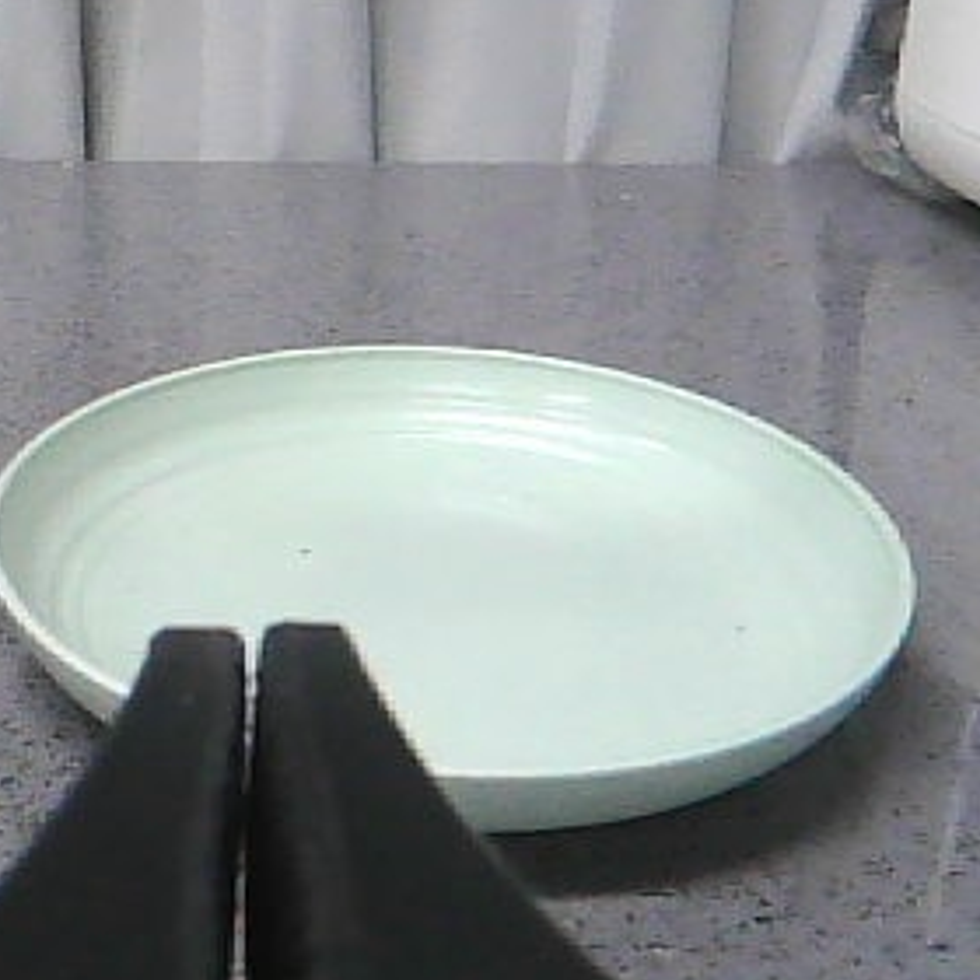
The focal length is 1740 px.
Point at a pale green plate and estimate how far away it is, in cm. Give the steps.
Location: (610, 593)
Endpoints: (25, 445), (865, 691)
Span in the image = sqrt((865 - 25)^2 + (691 - 445)^2) = 875 px
True span ≈ 19.6 cm
Depth = focal length * true span / span in the image = 1740 * 19.6 / 875 = 39.0 cm
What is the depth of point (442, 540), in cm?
42.3
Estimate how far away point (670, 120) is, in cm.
77.8
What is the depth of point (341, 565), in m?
0.41
